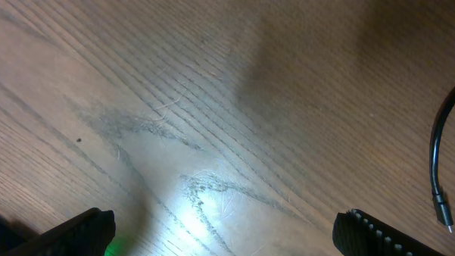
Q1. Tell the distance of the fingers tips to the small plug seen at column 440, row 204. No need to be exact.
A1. approximately 191 mm

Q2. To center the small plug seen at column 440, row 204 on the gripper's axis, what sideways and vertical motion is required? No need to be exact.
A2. right: 167 mm / down: 57 mm

